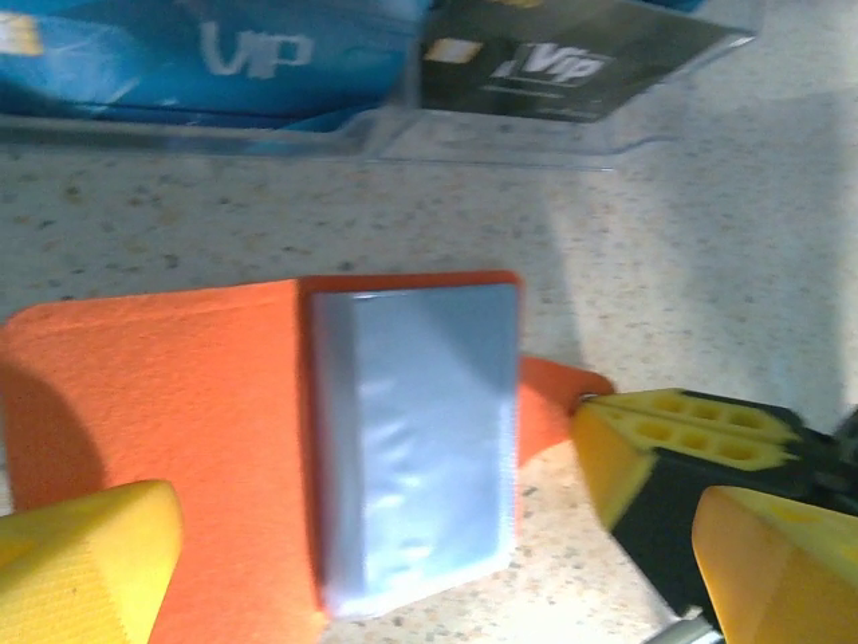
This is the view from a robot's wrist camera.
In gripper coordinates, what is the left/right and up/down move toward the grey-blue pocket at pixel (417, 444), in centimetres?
left 0.6, then down 2.8
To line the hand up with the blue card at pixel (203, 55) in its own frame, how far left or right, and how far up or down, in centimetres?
left 4.8, then up 7.3
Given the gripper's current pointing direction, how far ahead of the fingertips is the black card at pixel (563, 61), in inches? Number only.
3.5
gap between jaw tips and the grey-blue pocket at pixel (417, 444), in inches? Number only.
2.3
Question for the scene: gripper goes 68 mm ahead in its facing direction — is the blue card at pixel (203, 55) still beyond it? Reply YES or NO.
NO.
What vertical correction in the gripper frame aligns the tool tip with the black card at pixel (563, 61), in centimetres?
up 7.2
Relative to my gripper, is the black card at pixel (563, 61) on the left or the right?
right
